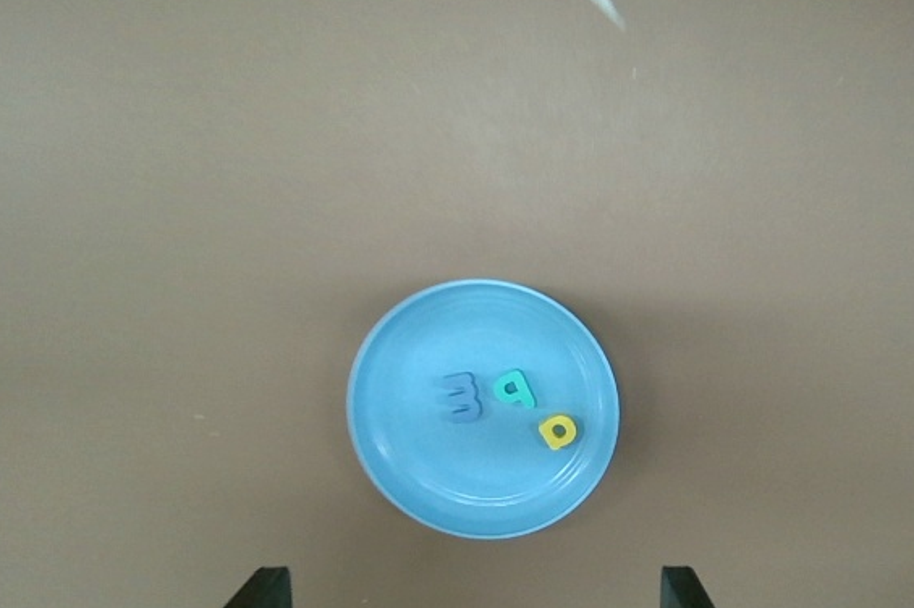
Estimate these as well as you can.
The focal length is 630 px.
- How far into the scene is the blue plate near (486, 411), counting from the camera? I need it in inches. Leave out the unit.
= 18.5
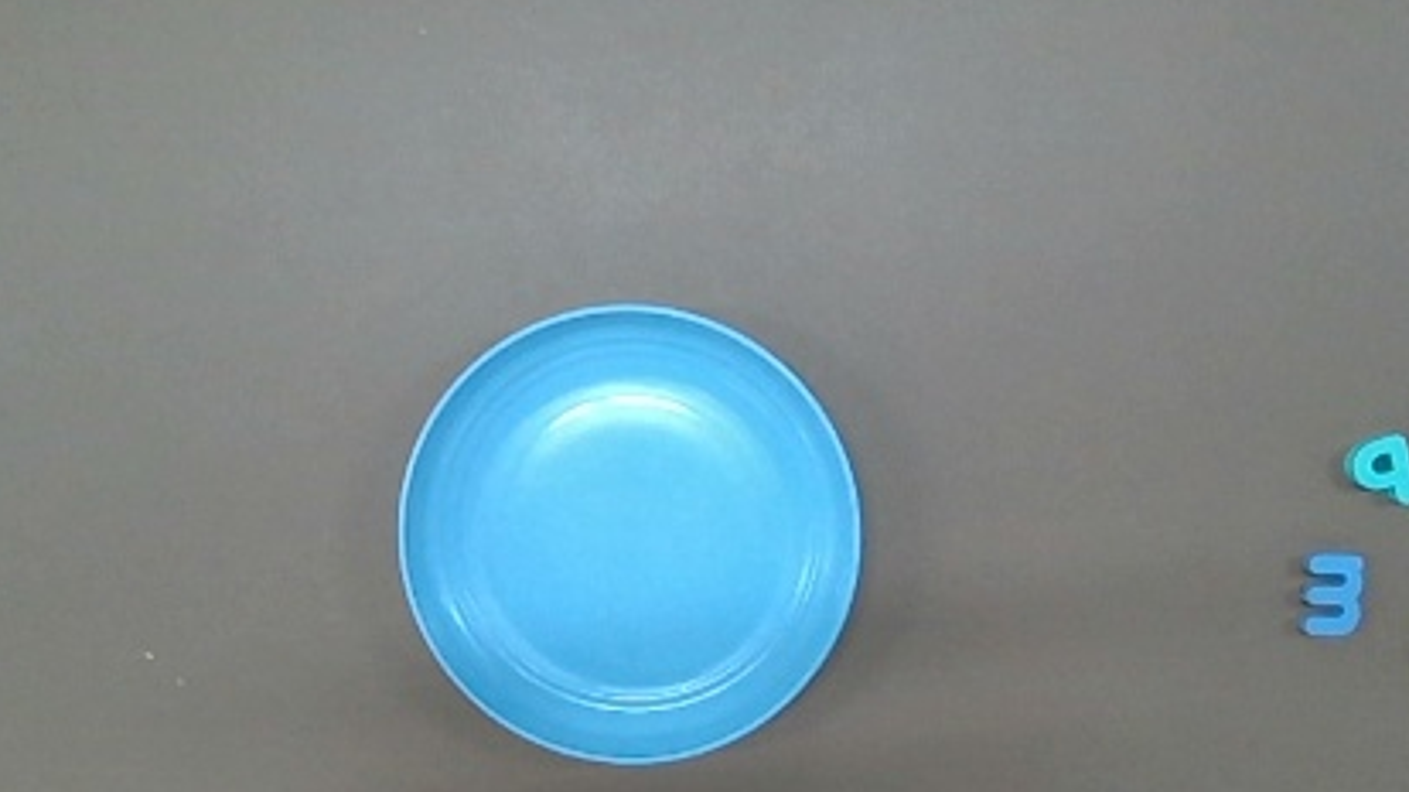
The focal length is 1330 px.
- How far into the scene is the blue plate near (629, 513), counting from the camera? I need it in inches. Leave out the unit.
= 22.6
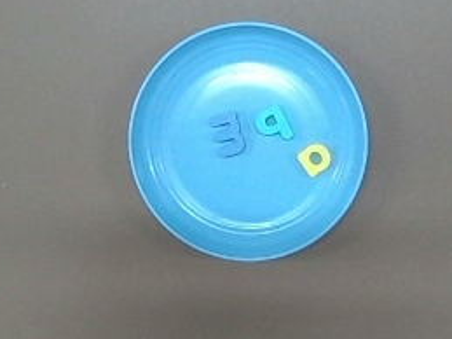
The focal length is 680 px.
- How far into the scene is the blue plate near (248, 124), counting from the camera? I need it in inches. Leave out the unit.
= 22.4
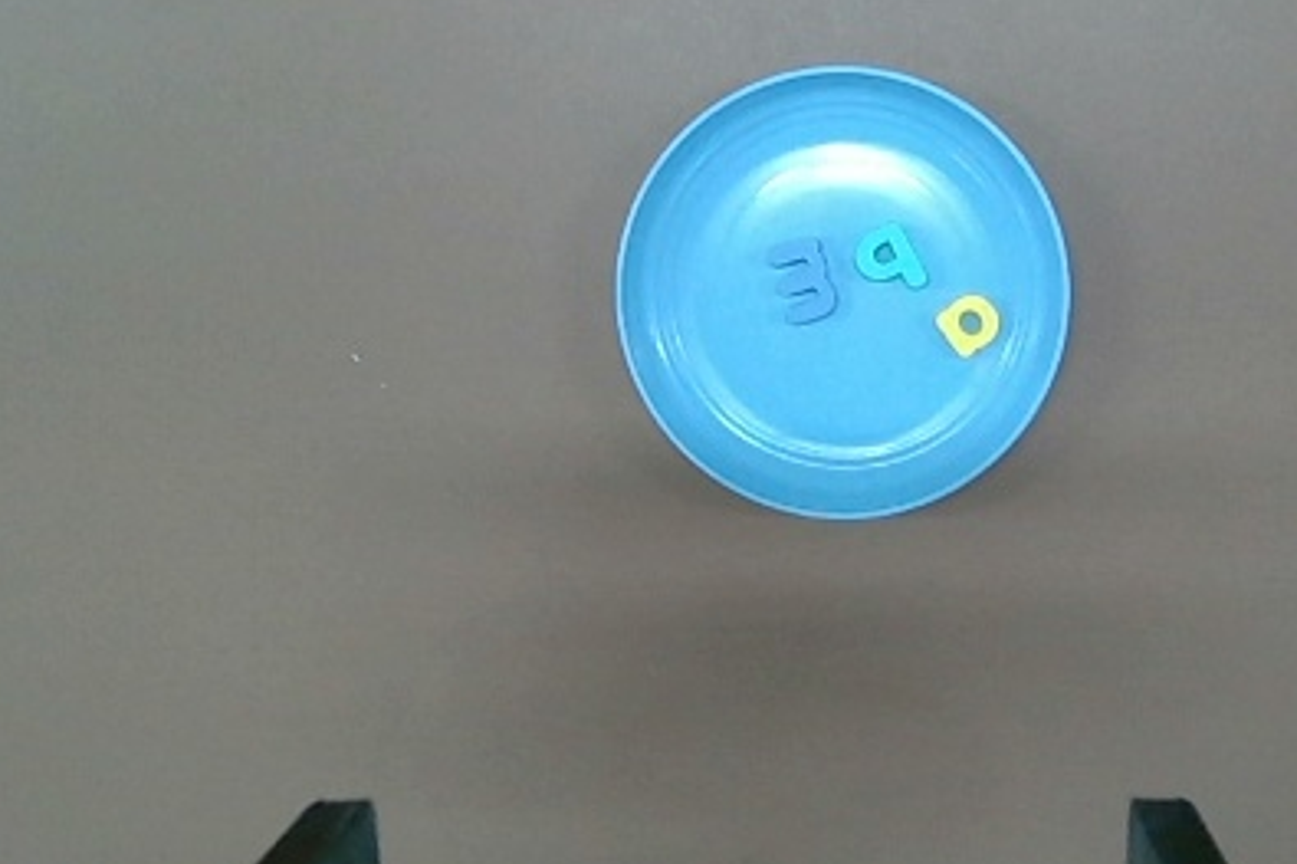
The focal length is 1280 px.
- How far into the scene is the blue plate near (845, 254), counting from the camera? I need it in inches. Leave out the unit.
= 22.2
